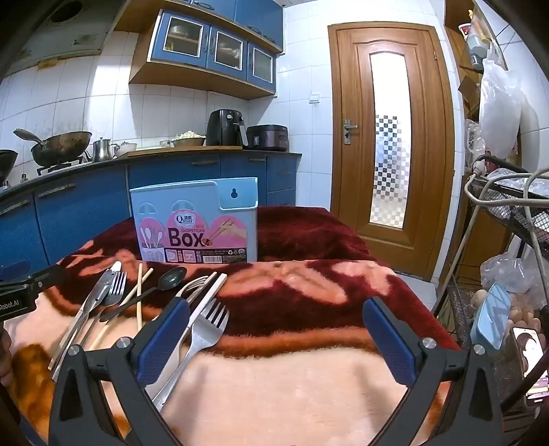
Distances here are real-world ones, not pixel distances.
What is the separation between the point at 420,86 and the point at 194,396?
5.443ft

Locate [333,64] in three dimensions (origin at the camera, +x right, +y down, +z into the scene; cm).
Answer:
(43.0, -127.8, 111.3)

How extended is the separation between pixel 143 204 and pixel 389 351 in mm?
311

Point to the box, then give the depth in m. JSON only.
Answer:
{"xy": [196, 223], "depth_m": 0.258}

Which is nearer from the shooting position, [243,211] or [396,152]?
[243,211]

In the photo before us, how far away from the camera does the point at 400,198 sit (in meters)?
1.22

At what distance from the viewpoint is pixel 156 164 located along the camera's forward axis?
682 millimetres

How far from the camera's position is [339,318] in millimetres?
171

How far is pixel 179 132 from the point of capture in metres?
1.18

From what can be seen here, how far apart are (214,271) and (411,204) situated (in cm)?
137.0

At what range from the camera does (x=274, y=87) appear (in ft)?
4.58

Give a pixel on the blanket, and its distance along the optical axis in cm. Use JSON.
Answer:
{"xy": [292, 388], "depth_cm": 10.8}

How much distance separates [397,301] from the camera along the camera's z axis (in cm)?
18.6

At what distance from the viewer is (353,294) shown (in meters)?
0.20

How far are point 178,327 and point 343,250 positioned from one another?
27.7 centimetres

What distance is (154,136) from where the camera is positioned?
1.04 m

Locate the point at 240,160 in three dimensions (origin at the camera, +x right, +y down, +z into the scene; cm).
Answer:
(-18.5, -41.3, 105.6)

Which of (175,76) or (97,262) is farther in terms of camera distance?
(175,76)

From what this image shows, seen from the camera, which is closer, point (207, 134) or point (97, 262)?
point (97, 262)
